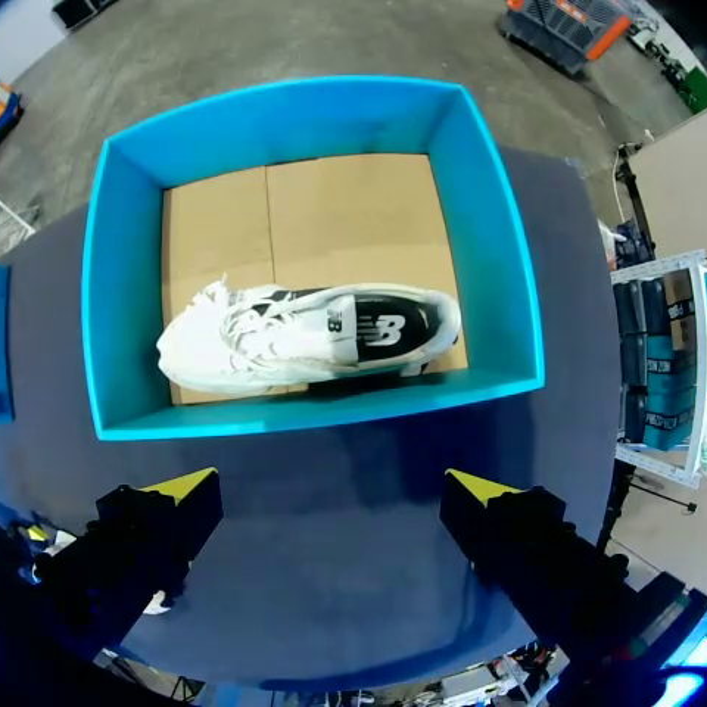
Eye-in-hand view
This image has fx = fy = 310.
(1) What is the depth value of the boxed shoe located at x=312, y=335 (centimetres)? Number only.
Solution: 23.8
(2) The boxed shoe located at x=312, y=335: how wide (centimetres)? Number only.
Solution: 7.6
